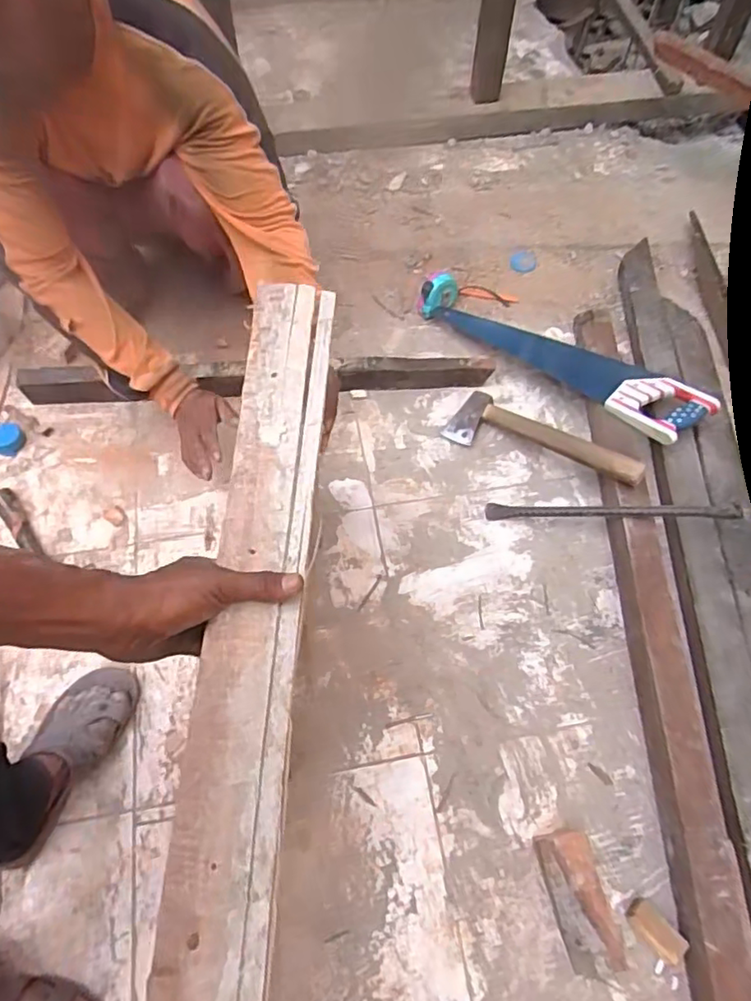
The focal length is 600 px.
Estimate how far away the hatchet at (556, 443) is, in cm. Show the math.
Edges: (449, 419), (645, 468)
Actual size ≈ 34.8 cm
Size in the image = √((645 − 449)² + (468 − 419)²) = 202 px
Depth = focal length × actual size ÷ size in the image = 600 × 34.8 ÷ 202 = 103.4 cm
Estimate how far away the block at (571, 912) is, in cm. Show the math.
Edges: (549, 833), (597, 978)
Actual size ≈ 19.0 cm
Size in the image = √((597 − 549)² + (978 − 833)²) = 153 px
Depth = focal length × actual size ÷ size in the image = 600 × 19.0 ÷ 153 = 74.5 cm
